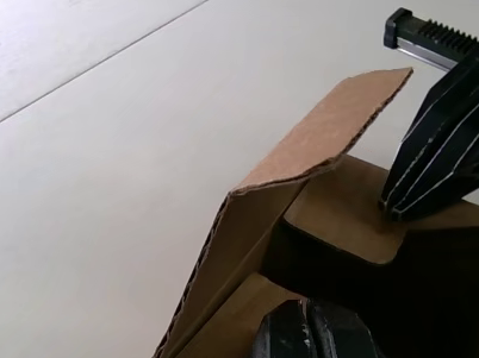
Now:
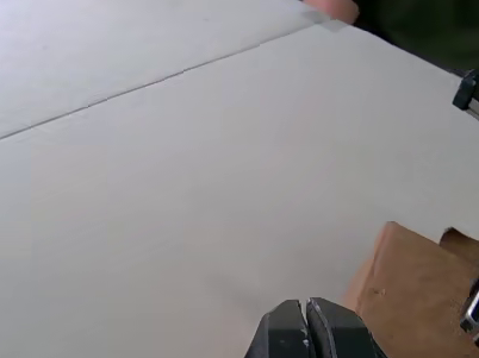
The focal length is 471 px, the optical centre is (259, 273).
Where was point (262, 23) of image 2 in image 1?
out of view
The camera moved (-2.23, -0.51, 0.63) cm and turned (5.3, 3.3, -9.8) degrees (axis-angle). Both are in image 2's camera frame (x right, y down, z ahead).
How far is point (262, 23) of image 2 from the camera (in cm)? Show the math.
Match in image 1: out of view, so can't triangulate
Depth by eye ≈ 46.9 cm
